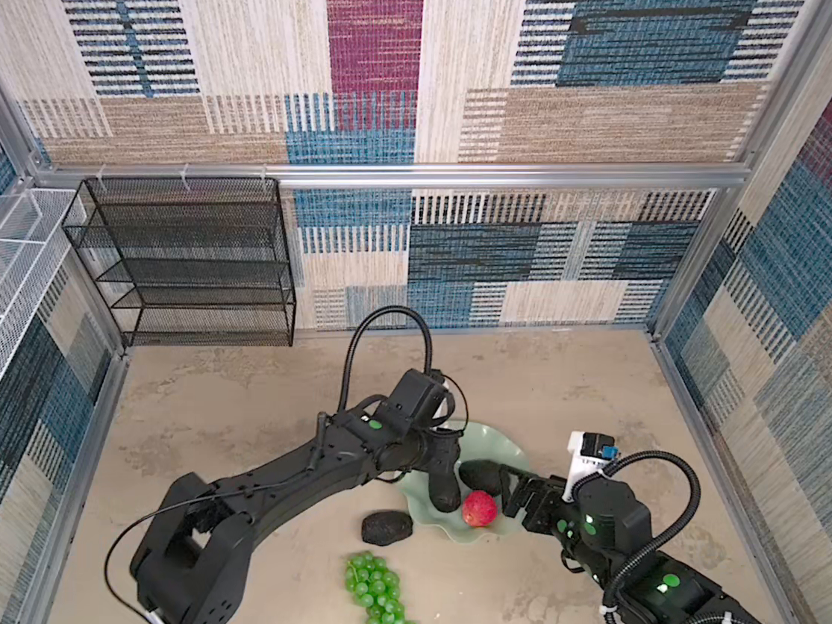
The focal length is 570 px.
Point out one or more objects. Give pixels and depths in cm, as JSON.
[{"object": "green fake grape bunch", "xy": [372, 583], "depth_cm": 83.9}, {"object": "black wire mesh shelf rack", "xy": [177, 260], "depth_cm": 112.3}, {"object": "aluminium corner frame post", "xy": [698, 258], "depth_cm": 111.0}]
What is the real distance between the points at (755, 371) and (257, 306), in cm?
95.7
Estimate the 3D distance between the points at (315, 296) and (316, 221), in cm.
17.5
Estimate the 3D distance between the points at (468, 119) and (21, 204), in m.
0.728
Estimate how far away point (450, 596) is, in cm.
87.4
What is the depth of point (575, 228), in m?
1.091
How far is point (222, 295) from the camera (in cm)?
120.3
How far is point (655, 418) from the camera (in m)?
1.091
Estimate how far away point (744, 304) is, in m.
1.003
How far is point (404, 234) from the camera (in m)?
1.092
